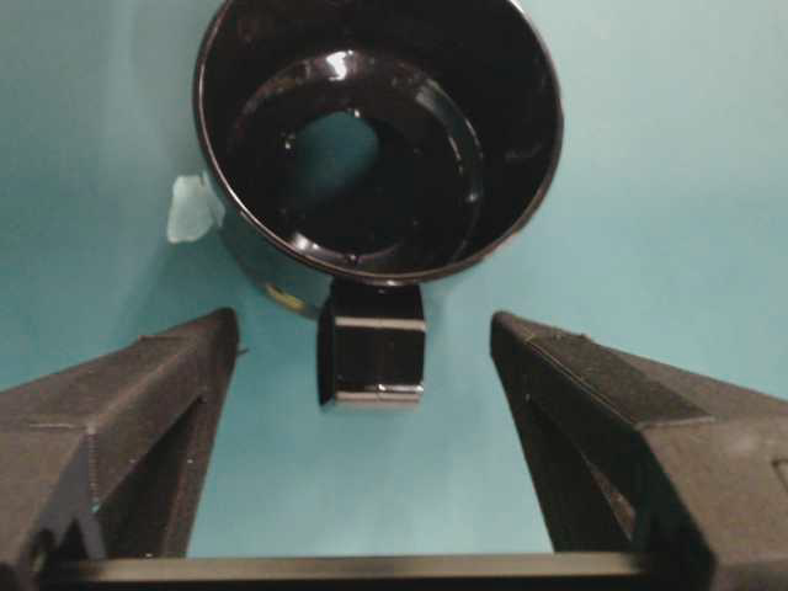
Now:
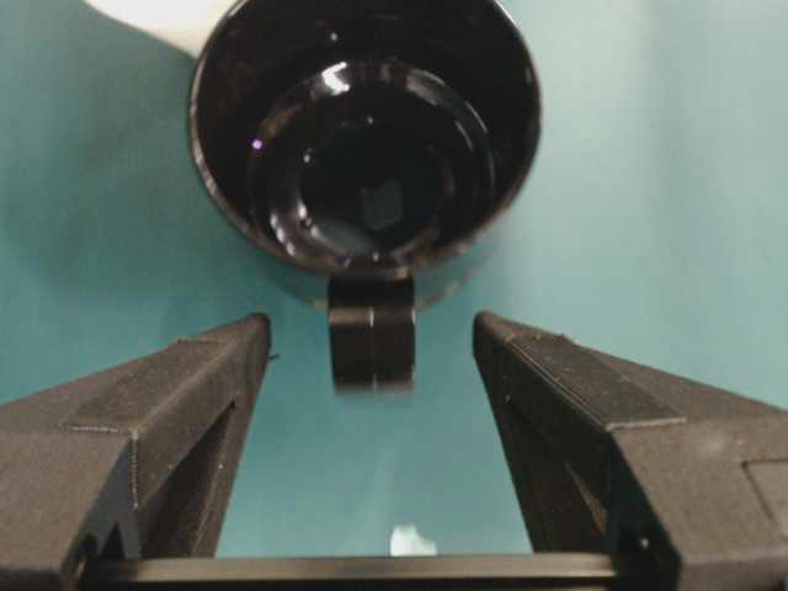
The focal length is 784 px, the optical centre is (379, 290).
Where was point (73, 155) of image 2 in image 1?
out of view
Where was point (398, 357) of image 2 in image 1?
moved
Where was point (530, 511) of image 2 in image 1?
on the gripper
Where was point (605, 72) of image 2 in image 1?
out of view
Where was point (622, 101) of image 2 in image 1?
out of view
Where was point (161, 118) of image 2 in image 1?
out of view
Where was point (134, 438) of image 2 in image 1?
on the gripper
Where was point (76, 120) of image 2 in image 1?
out of view
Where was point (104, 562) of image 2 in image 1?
on the gripper
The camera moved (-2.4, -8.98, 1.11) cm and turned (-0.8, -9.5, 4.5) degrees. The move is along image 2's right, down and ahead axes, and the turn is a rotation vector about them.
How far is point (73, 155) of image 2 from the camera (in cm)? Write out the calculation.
Match in image 1: out of view, so can't triangulate
Depth by eye ≈ 22.2 cm
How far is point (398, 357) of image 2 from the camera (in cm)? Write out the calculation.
Match in image 1: it moved, so can't triangulate
Depth by eye ≈ 14.7 cm
